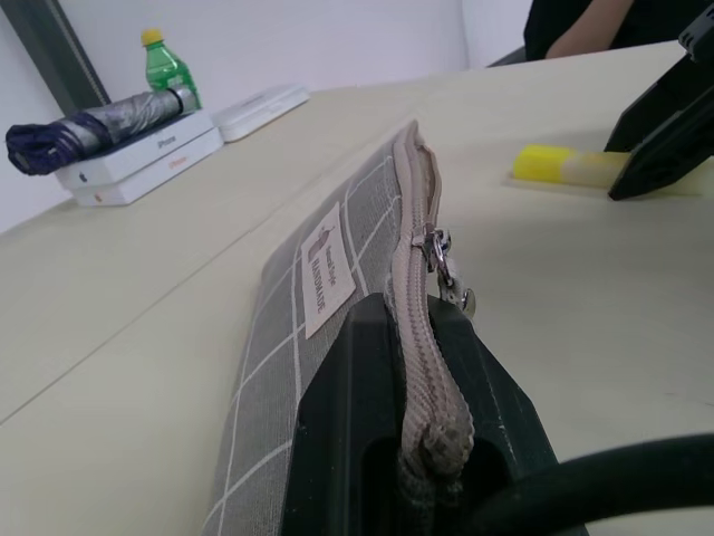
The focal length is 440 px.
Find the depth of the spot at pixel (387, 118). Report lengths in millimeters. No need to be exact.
512 mm
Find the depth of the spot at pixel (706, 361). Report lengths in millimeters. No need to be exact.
148 mm
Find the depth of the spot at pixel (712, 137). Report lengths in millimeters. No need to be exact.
205 mm
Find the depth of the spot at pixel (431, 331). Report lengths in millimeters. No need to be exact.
71 mm
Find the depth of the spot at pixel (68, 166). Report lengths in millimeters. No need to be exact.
462 mm
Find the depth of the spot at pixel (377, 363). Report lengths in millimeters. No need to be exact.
68 mm
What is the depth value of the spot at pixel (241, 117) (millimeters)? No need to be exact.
590 mm
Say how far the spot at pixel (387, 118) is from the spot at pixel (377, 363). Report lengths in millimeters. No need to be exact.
484 mm
